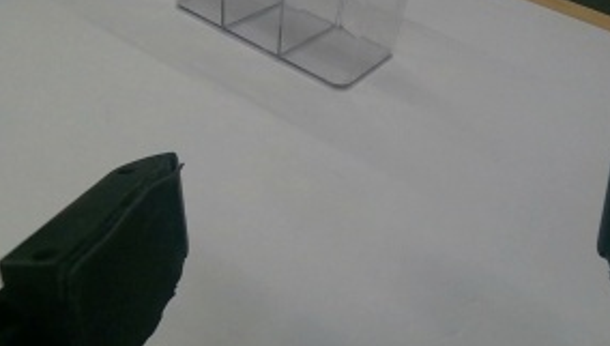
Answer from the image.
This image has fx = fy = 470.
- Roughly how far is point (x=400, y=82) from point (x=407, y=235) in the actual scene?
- Around 10.7 centimetres, point to point.
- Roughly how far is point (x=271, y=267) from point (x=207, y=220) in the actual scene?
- Around 3.1 centimetres, point to point.
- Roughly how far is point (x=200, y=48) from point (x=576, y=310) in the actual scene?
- Around 21.6 centimetres, point to point.
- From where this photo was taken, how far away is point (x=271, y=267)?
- Depth: 16.5 centimetres.
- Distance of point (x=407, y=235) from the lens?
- Roughly 18.1 centimetres.
